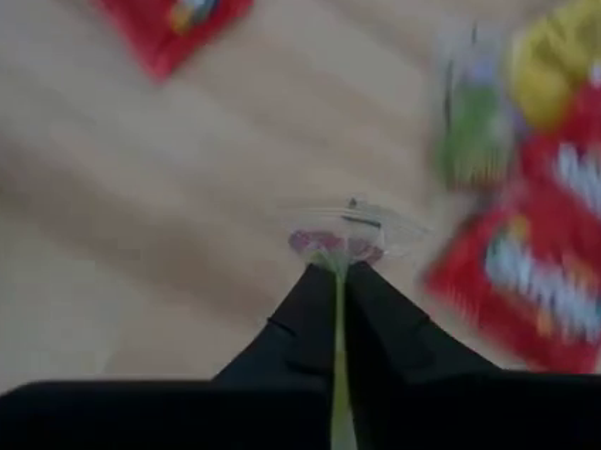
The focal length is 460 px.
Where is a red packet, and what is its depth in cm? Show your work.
Location: (554, 289)
Edges: (508, 347), (597, 224)
Size in the image = sqrt((597 - 508)**2 + (347 - 224)**2) = 152 px
True size ~ 6.3 cm
Depth = focal length * true size / size in the image = 460 * 6.3 / 152 = 19.1 cm
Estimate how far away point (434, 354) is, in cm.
6.2
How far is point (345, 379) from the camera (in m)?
0.087
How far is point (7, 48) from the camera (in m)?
0.191
